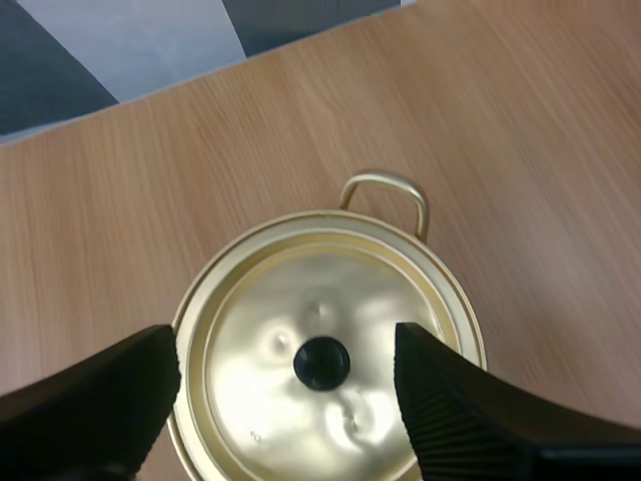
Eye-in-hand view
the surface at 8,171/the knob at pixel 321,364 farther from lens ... The surface at 8,171.
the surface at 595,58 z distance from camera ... 0.329 m.
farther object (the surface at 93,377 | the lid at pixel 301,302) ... The lid at pixel 301,302.
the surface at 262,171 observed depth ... 0.326 m.
